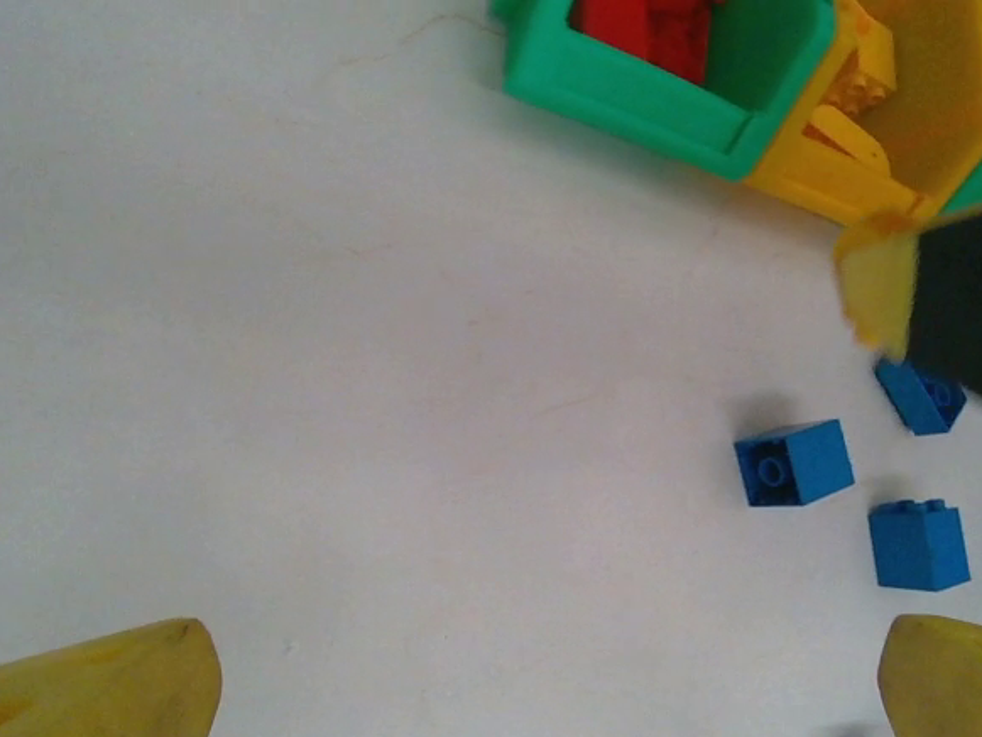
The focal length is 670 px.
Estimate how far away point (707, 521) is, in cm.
30.0
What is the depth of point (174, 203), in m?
0.211
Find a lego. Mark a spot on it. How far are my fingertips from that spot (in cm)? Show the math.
Where the fingertips would meet: pixel (547, 652), depth ≈ 9.4 cm
Lego: pixel (793, 465), depth ≈ 28.7 cm
Forward = object depth − fingertip depth = 28.7 − 9.4 = 19.3 cm
Right of the fingertips ≈ 11.0 cm
Down from the fingertips ≈ -0.8 cm
Distance = √(forward² + right² + down²) = √(19.3² + 11.0² + (-0.8)²) = 22.2 cm
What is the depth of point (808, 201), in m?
0.319
